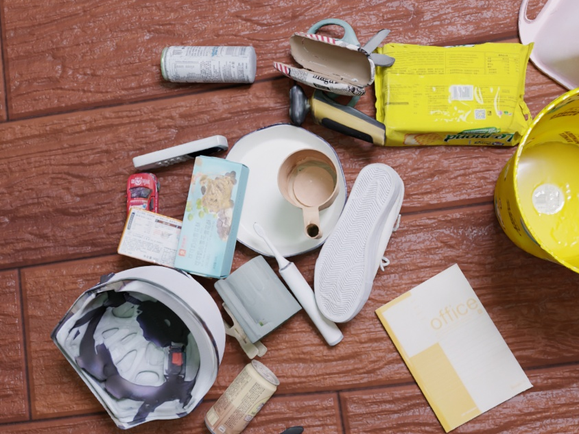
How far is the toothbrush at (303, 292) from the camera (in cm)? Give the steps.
Edges: (255, 223), (338, 343)
Real size across the line of sight ≈ 21.9 cm
Size in pixels = √((338 − 255)² + (343 − 223)²) = 146 px
Focal length ≈ 630 px
Depth = focal length × real size / size in pixels = 630 × 21.9 / 146 = 94.5 cm
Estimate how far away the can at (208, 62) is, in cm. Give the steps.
Edges: (160, 64), (256, 64)
Real size across the line of sight ≈ 15.4 cm
Size in pixels = 256 − 160 = 96 px
Depth = focal length × real size / size in pixels = 630 × 15.4 / 96 = 101.1 cm
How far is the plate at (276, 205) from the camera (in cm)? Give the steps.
Edges: (285, 123), (285, 256)
Real size across the line of sight ≈ 20.8 cm
Size in pixels = 256 − 123 = 133 px
Depth = focal length × real size / size in pixels = 630 × 20.8 / 133 = 98.5 cm
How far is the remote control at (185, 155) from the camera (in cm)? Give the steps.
Edges: (134, 166), (227, 141)
Real size across the line of sight ≈ 15.4 cm
Size in pixels = √((227 − 134)² + (166 − 141)²) = 96 px
Depth = focal length × real size / size in pixels = 630 × 15.4 / 96 = 101.1 cm
